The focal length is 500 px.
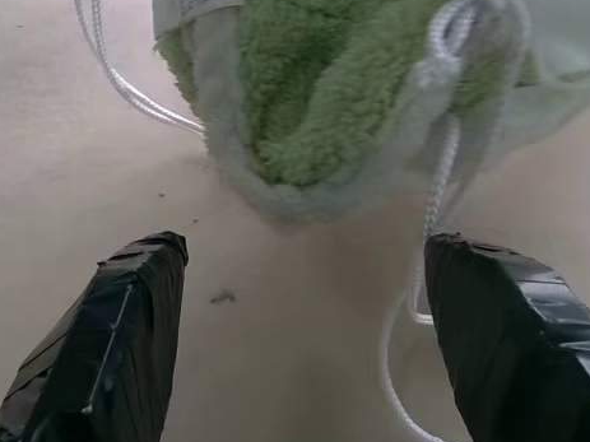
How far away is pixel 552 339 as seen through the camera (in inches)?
2.53

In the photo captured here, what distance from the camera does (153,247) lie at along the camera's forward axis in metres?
0.09

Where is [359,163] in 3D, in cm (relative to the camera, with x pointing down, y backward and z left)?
(-1.0, -9.1, -1.1)

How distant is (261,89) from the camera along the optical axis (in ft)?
0.33

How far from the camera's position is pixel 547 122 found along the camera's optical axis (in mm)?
104

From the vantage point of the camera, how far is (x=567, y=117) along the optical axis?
10.7cm

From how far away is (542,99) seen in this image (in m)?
0.10

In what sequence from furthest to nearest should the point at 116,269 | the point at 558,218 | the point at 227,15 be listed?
the point at 558,218 → the point at 227,15 → the point at 116,269

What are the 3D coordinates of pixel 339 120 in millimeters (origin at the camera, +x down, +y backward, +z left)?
(-18, -91, -8)

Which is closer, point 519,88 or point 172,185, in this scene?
point 519,88

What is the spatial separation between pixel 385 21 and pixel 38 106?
0.535 ft

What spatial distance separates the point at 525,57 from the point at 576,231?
0.09 m

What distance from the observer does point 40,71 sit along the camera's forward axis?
0.21 meters

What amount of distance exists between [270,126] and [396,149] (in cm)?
2.5

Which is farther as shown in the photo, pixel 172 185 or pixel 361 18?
pixel 172 185

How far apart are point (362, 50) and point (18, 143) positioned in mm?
153

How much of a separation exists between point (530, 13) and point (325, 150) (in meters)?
0.05

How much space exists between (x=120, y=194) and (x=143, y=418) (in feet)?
0.39

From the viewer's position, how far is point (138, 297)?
0.07 m

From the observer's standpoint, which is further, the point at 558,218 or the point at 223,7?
the point at 558,218

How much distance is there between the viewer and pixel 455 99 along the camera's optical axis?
3.65 inches

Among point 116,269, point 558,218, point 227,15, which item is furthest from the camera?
point 558,218

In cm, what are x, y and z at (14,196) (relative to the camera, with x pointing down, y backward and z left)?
(-0.8, -17.2, 10.0)
